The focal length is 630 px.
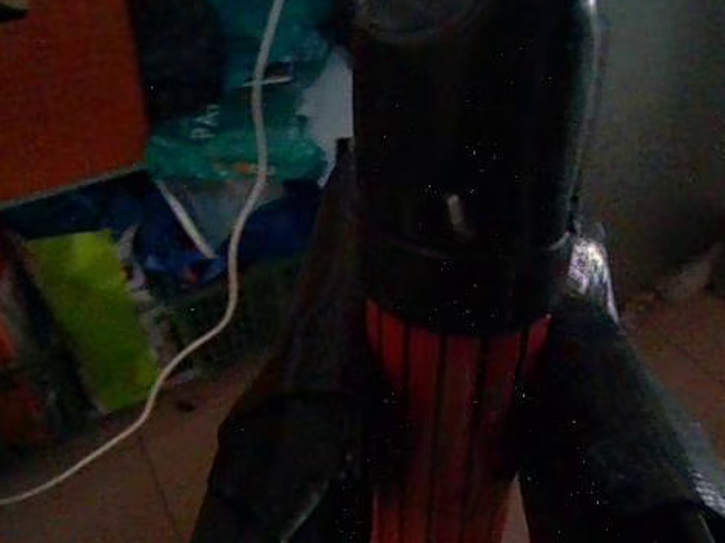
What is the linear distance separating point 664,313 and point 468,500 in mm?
1192

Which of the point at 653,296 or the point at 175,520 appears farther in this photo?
the point at 653,296

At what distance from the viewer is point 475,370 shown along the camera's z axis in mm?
64

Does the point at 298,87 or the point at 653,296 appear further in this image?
the point at 653,296

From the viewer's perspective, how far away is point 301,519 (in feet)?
0.181

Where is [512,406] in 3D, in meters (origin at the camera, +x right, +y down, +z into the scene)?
(0.017, 0.015, 0.069)

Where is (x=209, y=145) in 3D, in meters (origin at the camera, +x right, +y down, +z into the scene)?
(-0.168, -0.139, 0.702)

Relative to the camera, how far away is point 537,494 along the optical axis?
0.234 ft

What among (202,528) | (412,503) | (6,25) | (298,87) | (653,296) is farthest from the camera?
(653,296)

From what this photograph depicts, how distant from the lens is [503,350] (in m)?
0.063

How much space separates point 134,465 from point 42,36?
60.6 centimetres

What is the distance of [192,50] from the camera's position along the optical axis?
2.164 feet

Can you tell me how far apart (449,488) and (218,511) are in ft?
0.101

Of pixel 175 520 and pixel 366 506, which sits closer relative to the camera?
pixel 366 506

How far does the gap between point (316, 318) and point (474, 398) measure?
1.9 cm

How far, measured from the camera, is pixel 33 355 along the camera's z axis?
2.694 ft

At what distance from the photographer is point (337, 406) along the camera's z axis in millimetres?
61

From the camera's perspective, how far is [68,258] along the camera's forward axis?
0.780 metres

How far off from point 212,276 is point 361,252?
82.2cm

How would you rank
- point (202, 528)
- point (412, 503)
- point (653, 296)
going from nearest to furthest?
point (202, 528), point (412, 503), point (653, 296)

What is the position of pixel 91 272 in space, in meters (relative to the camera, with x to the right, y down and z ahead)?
(-0.335, 0.001, 0.801)

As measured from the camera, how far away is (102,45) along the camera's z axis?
1.926 ft
